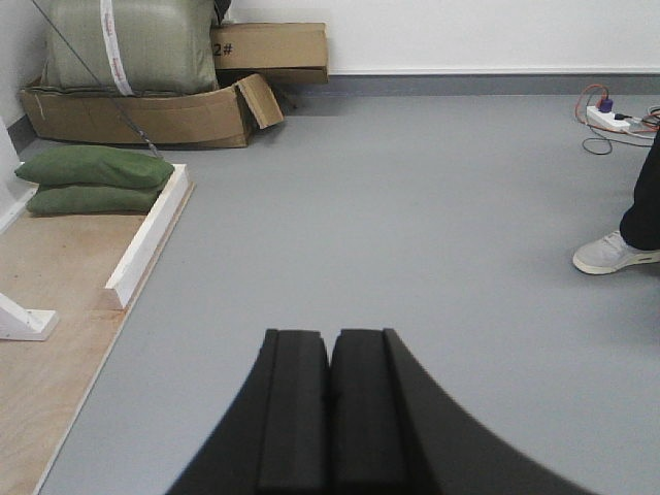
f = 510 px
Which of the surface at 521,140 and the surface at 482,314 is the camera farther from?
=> The surface at 521,140.
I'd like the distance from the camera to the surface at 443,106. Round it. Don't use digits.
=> Two hundred forty-four centimetres.
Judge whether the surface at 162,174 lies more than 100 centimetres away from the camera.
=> Yep.
